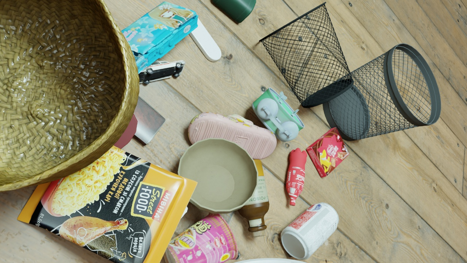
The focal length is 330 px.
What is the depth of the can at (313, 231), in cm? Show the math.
Opposite edges: (286, 252), (335, 210)
Actual span ≈ 14.7 cm
Span in the image = √((335 − 286)² + (252 − 210)²) = 65 px
Depth = focal length × actual span / span in the image = 330 × 14.7 / 65 = 74.6 cm
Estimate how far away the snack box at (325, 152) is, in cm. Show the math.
Opposite edges: (313, 163), (342, 139)
Actual span ≈ 10.4 cm
Span in the image = √((342 − 313)² + (163 − 139)²) = 38 px
Depth = focal length × actual span / span in the image = 330 × 10.4 / 38 = 90.3 cm
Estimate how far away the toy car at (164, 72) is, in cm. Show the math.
Opposite edges: (138, 75), (184, 65)
Actual span ≈ 9.5 cm
Span in the image = √((184 − 138)² + (75 − 65)²) = 47 px
Depth = focal length × actual span / span in the image = 330 × 9.5 / 47 = 66.7 cm
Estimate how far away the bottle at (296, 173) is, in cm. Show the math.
Opposite edges: (298, 148), (292, 205)
Actual span ≈ 14.0 cm
Span in the image = √((298 − 292)² + (205 − 148)²) = 57 px
Depth = focal length × actual span / span in the image = 330 × 14.0 / 57 = 81.1 cm
